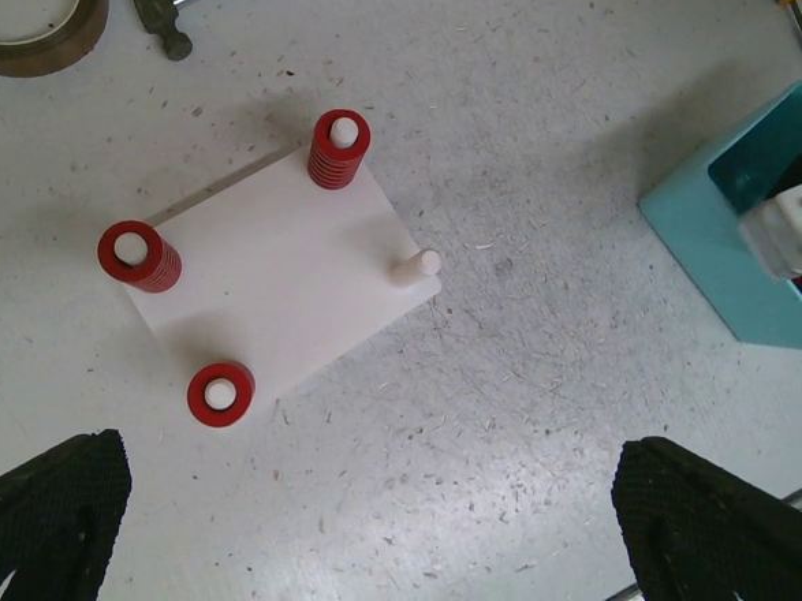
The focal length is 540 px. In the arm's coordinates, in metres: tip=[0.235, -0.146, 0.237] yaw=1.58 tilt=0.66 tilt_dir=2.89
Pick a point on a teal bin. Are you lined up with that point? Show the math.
Teal bin: pixel (694, 211)
Going straight down, the gripper lands at: (304, 408)
Error right in the image ≈ 0.242 m
Error up in the image ≈ 0.122 m
Image right, in the arm's axes = (cos(yaw), sin(yaw)) = (cos(1.58), sin(1.58)) = (-0.009, 1.000)
Image up, in the arm's axes = (-sin(yaw), cos(yaw)) = (-1.000, -0.009)
Move = error right * image right + error up * image up = 0.242 * (-0.009, 1.000) + 0.122 * (-1.000, -0.009) = (-0.124, 0.241) m
New position = tip + move = (0.235, -0.146) + (-0.124, 0.241) = (0.111, 0.095) m
Distance to move = sqrt((-0.124)^2 + 0.241^2) = 0.271 m
Lined up (within 0.02 m)? 0.271 >= 0.02, so no
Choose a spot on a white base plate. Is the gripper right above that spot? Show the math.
White base plate: pixel (284, 286)
Going straight down, the gripper lands at: (304, 408)
Error right in the image ≈ -0.013 m
Error up in the image ≈ 0.071 m
Image right, in the arm's axes = (cos(yaw), sin(yaw)) = (cos(1.58), sin(1.58)) = (-0.009, 1.000)
Image up, in the arm's axes = (-sin(yaw), cos(yaw)) = (-1.000, -0.009)
Move = error right * image right + error up * image up = -0.013 * (-0.009, 1.000) + 0.071 * (-1.000, -0.009) = (-0.071, -0.014) m
New position = tip + move = (0.235, -0.146) + (-0.071, -0.014) = (0.164, -0.160) m
Distance to move = sqrt((-0.071)^2 + (-0.014)^2) = 0.072 m
Lined up (within 0.02 m)? 0.072 >= 0.02, so no
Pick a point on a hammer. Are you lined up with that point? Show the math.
Hammer: pixel (160, 7)
Going straight down, the gripper lands at: (304, 408)
Error right in the image ≈ -0.094 m
Error up in the image ≈ 0.239 m
Image right, in the arm's axes = (cos(yaw), sin(yaw)) = (cos(1.58), sin(1.58)) = (-0.009, 1.000)
Image up, in the arm's axes = (-sin(yaw), cos(yaw)) = (-1.000, -0.009)
Move = error right * image right + error up * image up = -0.094 * (-0.009, 1.000) + 0.239 * (-1.000, -0.009) = (-0.238, -0.096) m
New position = tip + move = (0.235, -0.146) + (-0.238, -0.096) = (-0.003, -0.242) m
Distance to move = sqrt((-0.238)^2 + (-0.096)^2) = 0.257 m
Lined up (within 0.02 m)? 0.257 >= 0.02, so no
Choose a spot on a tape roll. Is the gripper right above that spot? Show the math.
Tape roll: pixel (41, 55)
Going straight down, the gripper lands at: (304, 408)
Error right in the image ≈ -0.155 m
Error up in the image ≈ 0.199 m
Image right, in the arm's axes = (cos(yaw), sin(yaw)) = (cos(1.58), sin(1.58)) = (-0.009, 1.000)
Image up, in the arm's axes = (-sin(yaw), cos(yaw)) = (-1.000, -0.009)
Move = error right * image right + error up * image up = -0.155 * (-0.009, 1.000) + 0.199 * (-1.000, -0.009) = (-0.198, -0.157) m
New position = tip + move = (0.235, -0.146) + (-0.198, -0.157) = (0.037, -0.303) m
Distance to move = sqrt((-0.198)^2 + (-0.157)^2) = 0.253 m
Lined up (within 0.02 m)? 0.253 >= 0.02, so no
